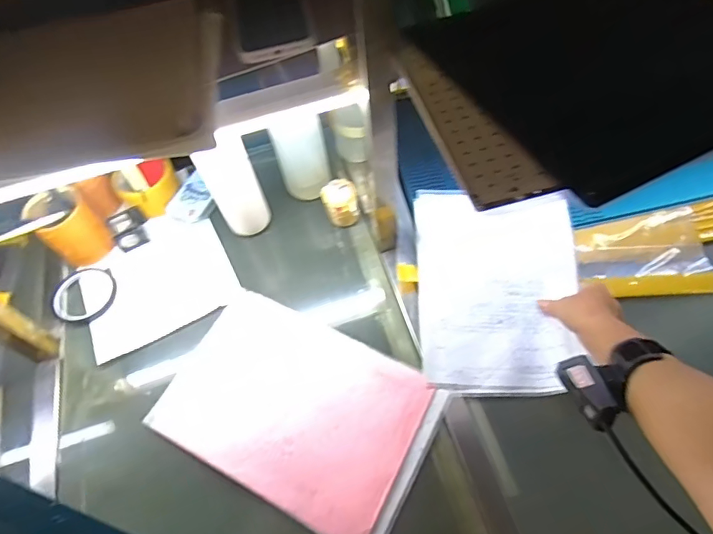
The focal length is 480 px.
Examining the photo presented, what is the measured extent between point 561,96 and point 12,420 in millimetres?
875

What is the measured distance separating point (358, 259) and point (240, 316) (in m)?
0.189

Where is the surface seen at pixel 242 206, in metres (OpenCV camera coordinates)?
(-0.166, -0.088, 0.694)

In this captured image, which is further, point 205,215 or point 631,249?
point 205,215

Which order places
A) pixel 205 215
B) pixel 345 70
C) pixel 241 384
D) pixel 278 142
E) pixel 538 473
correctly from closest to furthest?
pixel 345 70, pixel 538 473, pixel 241 384, pixel 278 142, pixel 205 215

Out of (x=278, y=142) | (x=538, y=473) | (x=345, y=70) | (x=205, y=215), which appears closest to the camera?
(x=345, y=70)

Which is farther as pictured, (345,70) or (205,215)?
(205,215)

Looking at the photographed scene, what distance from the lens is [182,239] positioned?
0.756 meters

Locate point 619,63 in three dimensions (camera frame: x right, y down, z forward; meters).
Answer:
(0.323, -0.251, 0.583)

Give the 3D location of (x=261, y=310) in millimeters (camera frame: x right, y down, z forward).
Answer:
(-135, 62, 681)

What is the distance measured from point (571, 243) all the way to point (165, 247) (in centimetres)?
60.8

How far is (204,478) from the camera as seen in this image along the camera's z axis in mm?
566

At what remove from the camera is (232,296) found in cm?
69.5

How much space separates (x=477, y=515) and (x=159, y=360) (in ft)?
1.490

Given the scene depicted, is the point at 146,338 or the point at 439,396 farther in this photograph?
the point at 146,338

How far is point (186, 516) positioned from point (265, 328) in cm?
24.2

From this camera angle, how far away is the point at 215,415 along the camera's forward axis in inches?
23.89

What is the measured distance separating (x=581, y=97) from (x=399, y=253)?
0.330m

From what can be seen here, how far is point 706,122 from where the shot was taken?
1.626 feet

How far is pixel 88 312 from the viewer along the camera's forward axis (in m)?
0.705

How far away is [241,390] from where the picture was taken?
623 mm

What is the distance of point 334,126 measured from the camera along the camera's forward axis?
79.1cm

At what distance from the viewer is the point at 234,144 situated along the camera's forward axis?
0.636 meters
